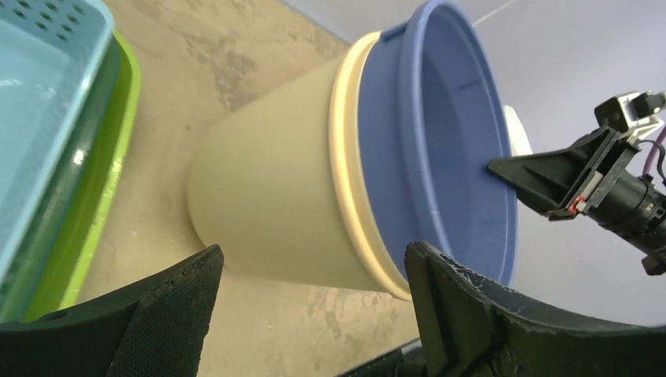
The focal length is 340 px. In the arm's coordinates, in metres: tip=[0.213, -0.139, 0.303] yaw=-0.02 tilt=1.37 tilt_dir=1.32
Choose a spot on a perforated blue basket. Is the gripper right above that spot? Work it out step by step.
Perforated blue basket: at (54, 31)
Going straight down, the gripper lands at: (107, 302)
Offset right in the picture ≈ -0.117 m
Offset up in the picture ≈ 0.213 m
Picture right, in the arm's axes = (cos(yaw), sin(yaw)) = (cos(-0.02), sin(-0.02)) = (1.000, -0.020)
Picture up, in the arm's axes = (-sin(yaw), cos(yaw)) = (0.020, 1.000)
Move = offset right × picture right + offset up × picture up = -0.117 × (1.000, -0.020) + 0.213 × (0.020, 1.000) = (-0.113, 0.215) m
Target = tip + move = (0.213, -0.139) + (-0.113, 0.215) = (0.100, 0.076) m
Distance to move = √((-0.113)² + 0.215²) = 0.243 m
Lined up (within 0.02 m)? 0.243 ≥ 0.02, so no
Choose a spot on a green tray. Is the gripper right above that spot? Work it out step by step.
Green tray: at (65, 271)
Going straight down, the gripper lands at: (107, 302)
Offset right in the picture ≈ -0.052 m
Offset up in the picture ≈ 0.013 m
Picture right, in the arm's axes = (cos(yaw), sin(yaw)) = (cos(-0.02), sin(-0.02)) = (1.000, -0.020)
Picture up, in the arm's axes = (-sin(yaw), cos(yaw)) = (0.020, 1.000)
Move = offset right × picture right + offset up × picture up = -0.052 × (1.000, -0.020) + 0.013 × (0.020, 1.000) = (-0.052, 0.014) m
Target = tip + move = (0.213, -0.139) + (-0.052, 0.014) = (0.161, -0.125) m
Distance to move = √((-0.052)² + 0.014²) = 0.054 m
Lined up (within 0.02 m)? 0.054 ≥ 0.02, so no
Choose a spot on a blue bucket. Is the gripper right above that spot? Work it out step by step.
Blue bucket: at (433, 135)
Going straight down, the gripper lands at: (107, 302)
Offset right in the picture ≈ 0.207 m
Offset up in the picture ≈ 0.180 m
Picture right, in the arm's axes = (cos(yaw), sin(yaw)) = (cos(-0.02), sin(-0.02)) = (1.000, -0.020)
Picture up, in the arm's axes = (-sin(yaw), cos(yaw)) = (0.020, 1.000)
Move = offset right × picture right + offset up × picture up = 0.207 × (1.000, -0.020) + 0.180 × (0.020, 1.000) = (0.211, 0.176) m
Target = tip + move = (0.213, -0.139) + (0.211, 0.176) = (0.424, 0.037) m
Distance to move = √(0.211² + 0.176²) = 0.275 m
Lined up (within 0.02 m)? 0.275 ≥ 0.02, so no
